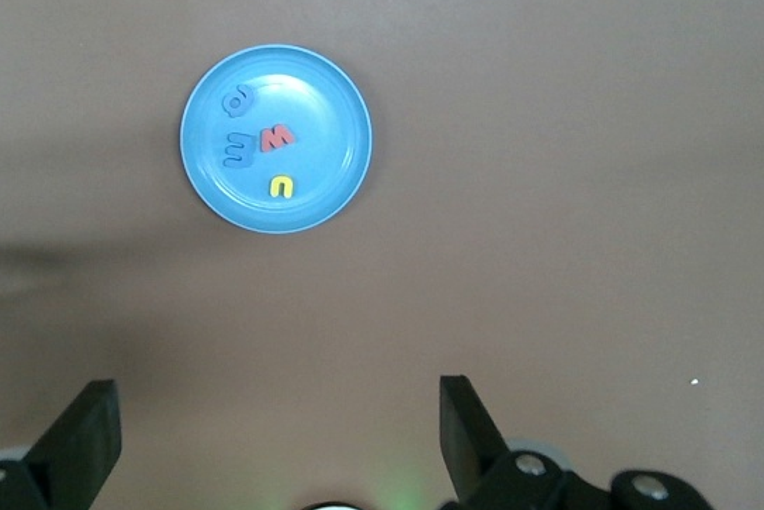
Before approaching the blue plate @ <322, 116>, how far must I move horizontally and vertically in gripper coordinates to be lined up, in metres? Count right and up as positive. (+0.021, +0.086)
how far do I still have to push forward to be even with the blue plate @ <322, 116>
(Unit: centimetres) 42.7
